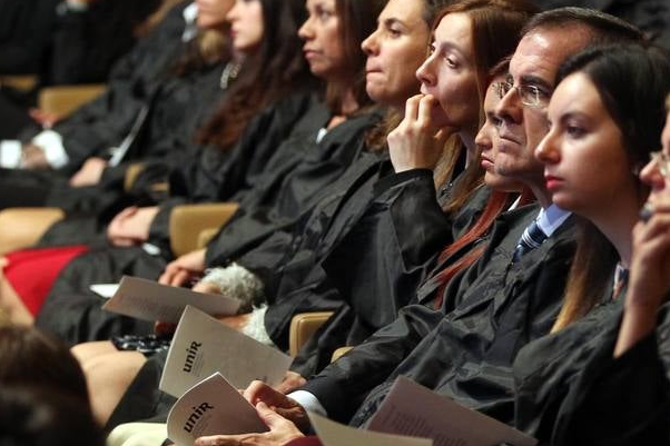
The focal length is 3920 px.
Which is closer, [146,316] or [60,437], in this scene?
[60,437]

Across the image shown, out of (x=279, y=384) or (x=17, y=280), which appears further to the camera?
(x=17, y=280)

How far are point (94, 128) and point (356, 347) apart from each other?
568cm

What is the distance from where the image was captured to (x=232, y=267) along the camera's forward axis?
332 inches

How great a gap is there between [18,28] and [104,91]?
7.57 ft

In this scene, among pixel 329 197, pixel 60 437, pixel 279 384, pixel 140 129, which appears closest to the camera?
pixel 60 437

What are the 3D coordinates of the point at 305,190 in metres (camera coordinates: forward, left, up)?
(8.97, 0.07, 0.07)

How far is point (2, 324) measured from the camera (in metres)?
4.70

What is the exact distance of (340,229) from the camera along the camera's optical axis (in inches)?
301

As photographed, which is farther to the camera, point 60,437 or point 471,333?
point 471,333

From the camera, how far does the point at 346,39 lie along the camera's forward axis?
892 centimetres

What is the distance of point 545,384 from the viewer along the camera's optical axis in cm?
520

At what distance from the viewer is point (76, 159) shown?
1214 centimetres

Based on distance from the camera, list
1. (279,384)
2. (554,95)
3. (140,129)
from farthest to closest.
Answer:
1. (140,129)
2. (279,384)
3. (554,95)

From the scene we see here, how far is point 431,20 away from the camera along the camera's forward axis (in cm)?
787

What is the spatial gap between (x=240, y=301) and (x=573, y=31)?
219 cm

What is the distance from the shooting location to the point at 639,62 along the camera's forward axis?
540cm

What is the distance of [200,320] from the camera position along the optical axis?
258 inches

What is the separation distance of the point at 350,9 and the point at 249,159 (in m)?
1.28

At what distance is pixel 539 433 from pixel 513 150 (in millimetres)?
1005

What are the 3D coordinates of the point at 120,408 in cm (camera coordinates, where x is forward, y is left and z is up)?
(756, 41, -36)

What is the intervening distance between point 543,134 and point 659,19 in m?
4.63

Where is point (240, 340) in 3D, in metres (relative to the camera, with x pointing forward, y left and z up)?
(6.82, 0.16, -0.20)
